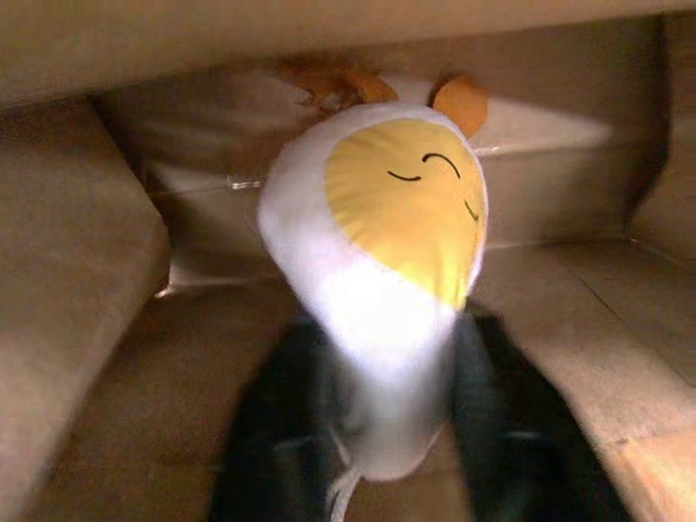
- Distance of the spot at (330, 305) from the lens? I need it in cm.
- 7.9 centimeters.
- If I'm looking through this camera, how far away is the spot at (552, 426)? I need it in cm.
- 6.5 centimeters.
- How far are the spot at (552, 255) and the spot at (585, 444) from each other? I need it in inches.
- 5.0 inches.
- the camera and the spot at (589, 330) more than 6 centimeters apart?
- Yes.
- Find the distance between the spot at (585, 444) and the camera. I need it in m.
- 0.063 meters.
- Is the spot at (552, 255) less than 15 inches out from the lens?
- Yes.
